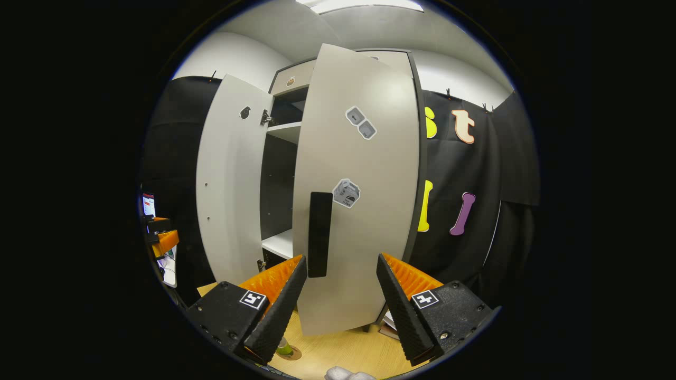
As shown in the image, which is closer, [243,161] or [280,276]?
[280,276]

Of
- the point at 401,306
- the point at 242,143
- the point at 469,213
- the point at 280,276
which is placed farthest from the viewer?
the point at 469,213

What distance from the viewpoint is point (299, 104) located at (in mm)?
531

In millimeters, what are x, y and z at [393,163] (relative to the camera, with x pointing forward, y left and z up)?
(291, -108, 86)

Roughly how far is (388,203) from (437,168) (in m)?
0.647

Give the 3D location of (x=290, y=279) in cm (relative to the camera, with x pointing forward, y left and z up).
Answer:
(10.5, 3.7, -6.7)

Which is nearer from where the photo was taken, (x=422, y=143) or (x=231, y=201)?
(x=422, y=143)

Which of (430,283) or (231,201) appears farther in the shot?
(231,201)

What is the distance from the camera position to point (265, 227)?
1.923 feet

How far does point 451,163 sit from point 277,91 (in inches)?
37.02

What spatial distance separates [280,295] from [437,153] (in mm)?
943

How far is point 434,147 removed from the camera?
0.714 metres

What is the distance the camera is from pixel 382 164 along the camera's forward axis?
290 mm

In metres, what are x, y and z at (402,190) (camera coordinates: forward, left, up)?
(0.302, -0.129, 0.027)

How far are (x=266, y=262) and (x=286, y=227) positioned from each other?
21.9cm

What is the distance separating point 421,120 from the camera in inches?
10.63

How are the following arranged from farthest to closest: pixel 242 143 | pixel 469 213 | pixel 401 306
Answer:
1. pixel 469 213
2. pixel 242 143
3. pixel 401 306

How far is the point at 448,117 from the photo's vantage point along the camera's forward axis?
63.7 centimetres

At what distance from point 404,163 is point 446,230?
70.9 cm

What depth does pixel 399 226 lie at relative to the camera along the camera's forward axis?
1.027 ft

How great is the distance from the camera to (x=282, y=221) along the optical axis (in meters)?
0.684

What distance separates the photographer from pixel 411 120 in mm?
275

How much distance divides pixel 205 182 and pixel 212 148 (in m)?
0.109
